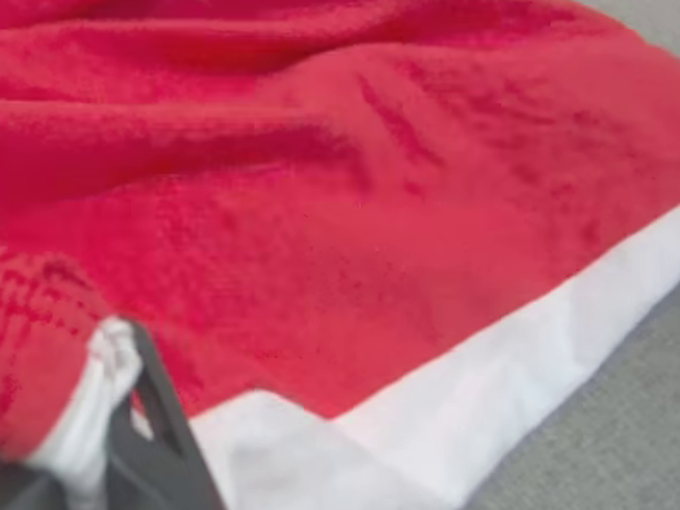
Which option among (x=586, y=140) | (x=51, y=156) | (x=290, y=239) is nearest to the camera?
(x=51, y=156)

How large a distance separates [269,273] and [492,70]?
0.088 meters

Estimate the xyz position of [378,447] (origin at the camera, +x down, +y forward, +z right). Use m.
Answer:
(0.036, 0.146, 0.007)

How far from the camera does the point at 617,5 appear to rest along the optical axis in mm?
376

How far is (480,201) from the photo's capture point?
19.2 cm

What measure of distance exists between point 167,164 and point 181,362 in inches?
1.85

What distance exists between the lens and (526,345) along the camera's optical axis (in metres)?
0.177

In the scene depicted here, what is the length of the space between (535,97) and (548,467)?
9.1 centimetres

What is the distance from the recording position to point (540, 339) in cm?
17.9

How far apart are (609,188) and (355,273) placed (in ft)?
0.251

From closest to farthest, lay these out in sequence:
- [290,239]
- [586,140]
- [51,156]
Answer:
[51,156]
[290,239]
[586,140]

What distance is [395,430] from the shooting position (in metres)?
0.150

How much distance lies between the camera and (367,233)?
0.563 ft

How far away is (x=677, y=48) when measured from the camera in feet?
1.166

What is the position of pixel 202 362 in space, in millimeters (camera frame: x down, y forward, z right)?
(19, 135, -24)

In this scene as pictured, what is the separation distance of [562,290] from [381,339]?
5.0 cm

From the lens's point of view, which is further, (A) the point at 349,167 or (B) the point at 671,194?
(B) the point at 671,194

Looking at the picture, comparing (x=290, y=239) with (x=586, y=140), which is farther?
(x=586, y=140)

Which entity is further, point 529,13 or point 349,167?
point 529,13

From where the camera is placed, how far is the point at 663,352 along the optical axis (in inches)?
8.37

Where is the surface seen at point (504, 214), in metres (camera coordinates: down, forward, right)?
(-0.009, 0.193, 0.036)

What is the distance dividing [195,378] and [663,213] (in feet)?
0.437

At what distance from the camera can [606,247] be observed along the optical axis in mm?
201
